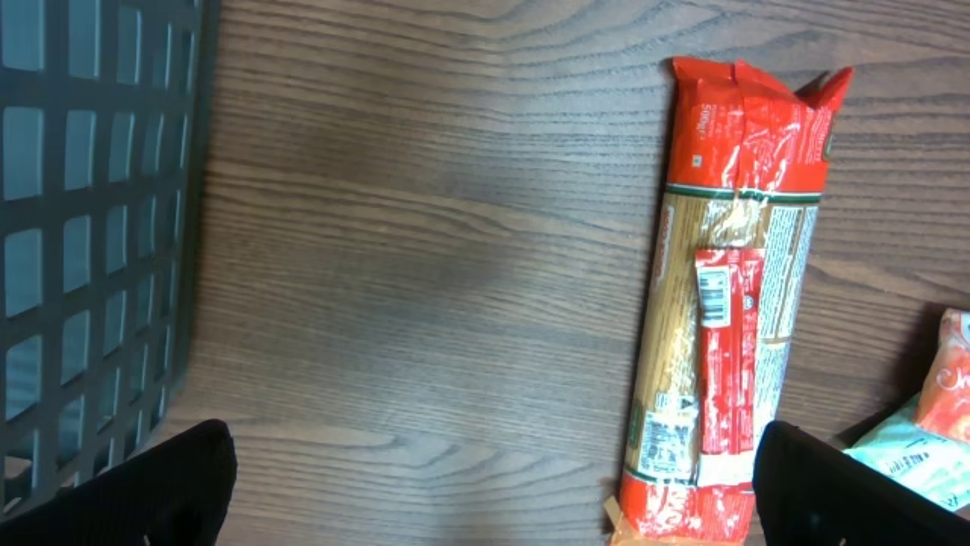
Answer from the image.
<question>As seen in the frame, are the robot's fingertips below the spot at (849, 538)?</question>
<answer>No.</answer>
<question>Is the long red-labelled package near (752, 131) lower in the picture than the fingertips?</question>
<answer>No.</answer>
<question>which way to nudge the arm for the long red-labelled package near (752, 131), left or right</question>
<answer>Right.</answer>
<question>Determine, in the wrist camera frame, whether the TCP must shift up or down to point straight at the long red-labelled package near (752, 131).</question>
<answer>Up.</answer>
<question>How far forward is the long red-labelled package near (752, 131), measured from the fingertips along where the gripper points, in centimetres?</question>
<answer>18.2 centimeters.</answer>
